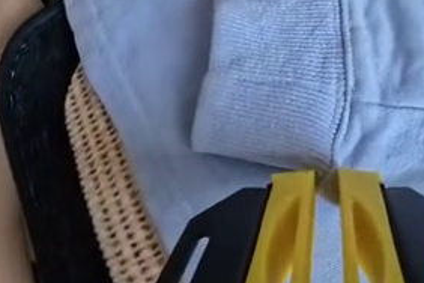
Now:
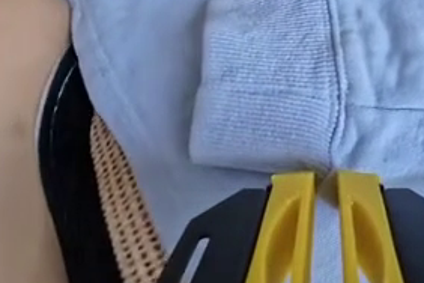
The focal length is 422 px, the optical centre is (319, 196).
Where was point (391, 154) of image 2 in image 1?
[393, 151]
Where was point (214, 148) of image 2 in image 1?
[216, 137]
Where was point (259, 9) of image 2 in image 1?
out of view
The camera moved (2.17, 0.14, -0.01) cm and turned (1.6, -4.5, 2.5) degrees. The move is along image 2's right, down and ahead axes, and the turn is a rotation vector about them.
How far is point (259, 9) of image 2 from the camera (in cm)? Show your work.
Match in image 1: out of view, so can't triangulate
Estimated depth ≈ 29.0 cm
